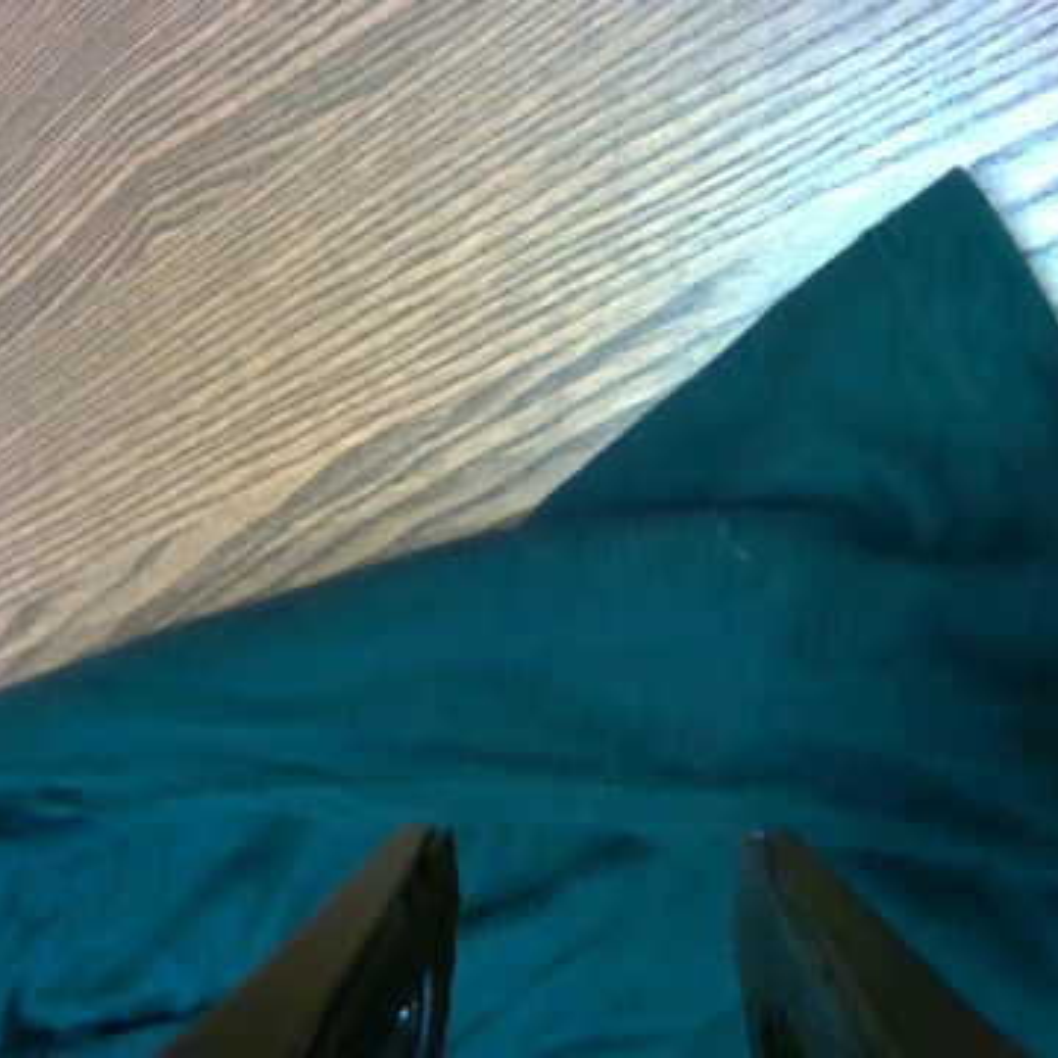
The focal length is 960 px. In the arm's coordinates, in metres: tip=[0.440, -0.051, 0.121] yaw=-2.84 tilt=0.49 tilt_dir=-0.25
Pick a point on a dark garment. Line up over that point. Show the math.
Dark garment: at (812, 630)
Going straight down, the gripper lands at: (825, 598)
Gap right in the image: about -0.002 m
Gap up in the image: about -0.008 m
Image right, in the arm's axes = (cos(yaw), sin(yaw)) = (cos(-2.84), sin(-2.84)) = (-0.955, -0.297)
Image up, in the arm's axes = (-sin(yaw), cos(yaw)) = (0.297, -0.955)
Move = gap right * image right + gap up * image up = -0.002 * (-0.955, -0.297) + (-0.008) * (0.297, -0.955) = (0.000, 0.008) m
New position = tip + move = (0.440, -0.051) + (0.000, 0.008) = (0.440, -0.043) m
Length of the move = sqrt(0.000^2 + 0.008^2) = 0.008 m
Already lined up (within 0.02 m)? 0.008 < 0.02, so yes
